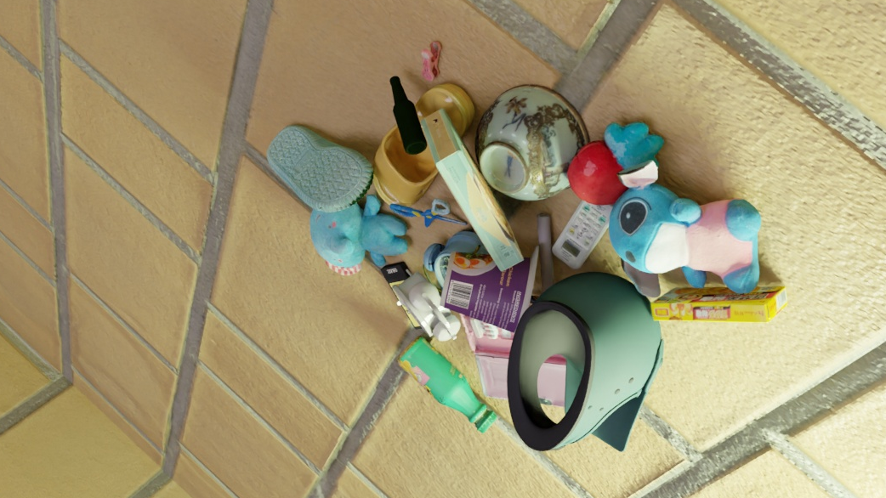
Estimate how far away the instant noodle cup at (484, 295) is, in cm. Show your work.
Edge pixels: (441, 290), (533, 290)
Physical span across the view ≈ 13.3 cm
Span in the image = 533 - 441 = 92 px
Focal length ≈ 780 px
Distance = focal length × physical span / span in the image = 780 × 13.3 / 92 = 112.8 cm
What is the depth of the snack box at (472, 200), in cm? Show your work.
Edge pixels: (426, 113), (514, 265)
Physical span across the view ≈ 23.9 cm
Span in the image = √((514 - 426)² + (265 - 113)²) = 176 px
Distance = focal length × physical span / span in the image = 780 × 23.9 / 176 = 105.9 cm
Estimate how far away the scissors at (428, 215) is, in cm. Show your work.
Edge pixels: (389, 204), (466, 224)
Physical span across the view ≈ 12.5 cm
Span in the image = √((466 - 389)² + (224 - 204)²) = 80 px
Distance = focal length × physical span / span in the image = 780 × 12.5 / 80 = 121.9 cm
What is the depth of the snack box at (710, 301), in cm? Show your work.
Edge pixels: (651, 302), (787, 302)
Physical span across the view ≈ 17.3 cm
Span in the image = 787 - 651 = 136 px
Distance = focal length × physical span / span in the image = 780 × 17.3 / 136 = 99.2 cm
